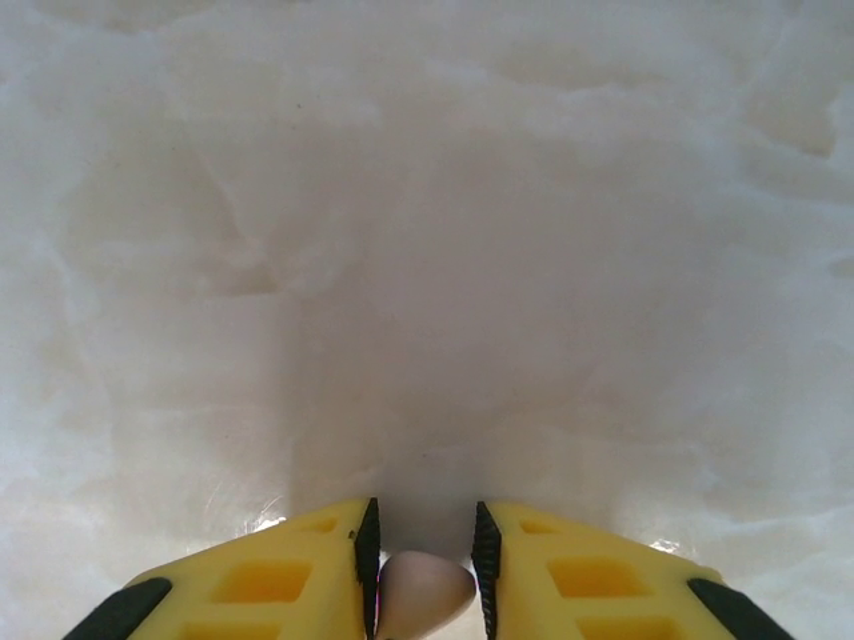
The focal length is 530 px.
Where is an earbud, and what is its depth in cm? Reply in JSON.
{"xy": [427, 596], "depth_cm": 8.9}
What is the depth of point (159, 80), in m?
0.08
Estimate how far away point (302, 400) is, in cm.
9.0
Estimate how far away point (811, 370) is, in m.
0.08
